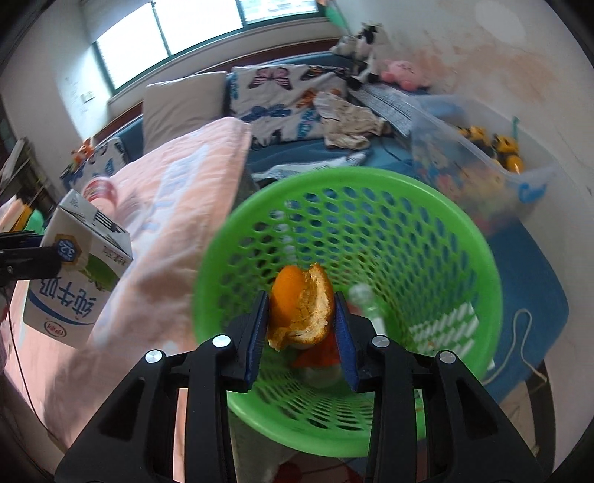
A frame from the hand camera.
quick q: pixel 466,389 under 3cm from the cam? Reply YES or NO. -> NO
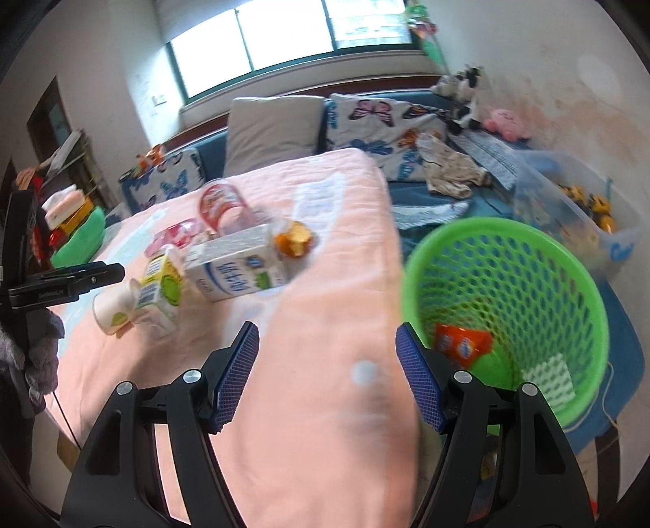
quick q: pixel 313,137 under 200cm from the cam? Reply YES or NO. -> YES
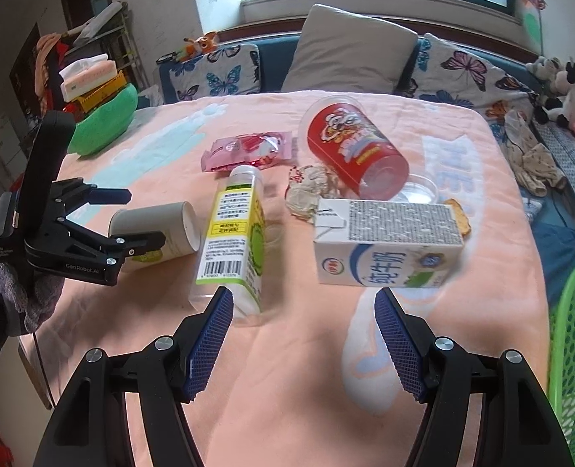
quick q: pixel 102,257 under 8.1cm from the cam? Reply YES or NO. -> NO
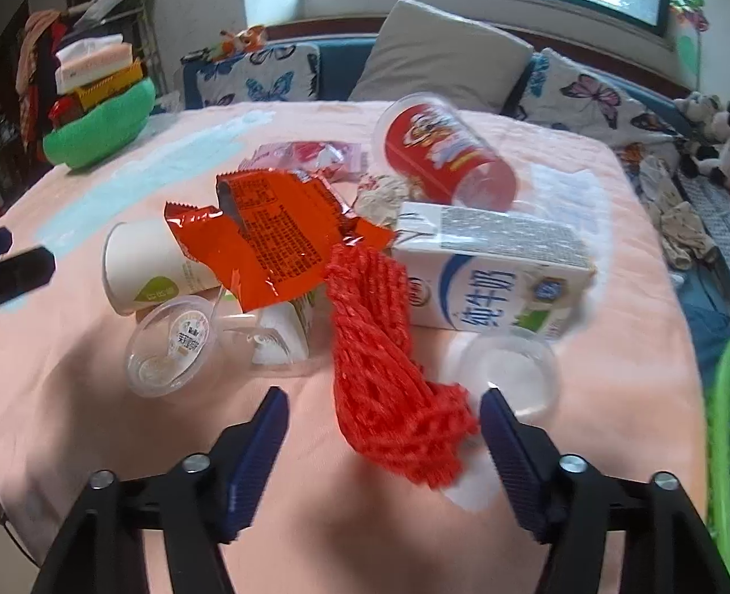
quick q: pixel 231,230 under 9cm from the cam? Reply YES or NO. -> NO
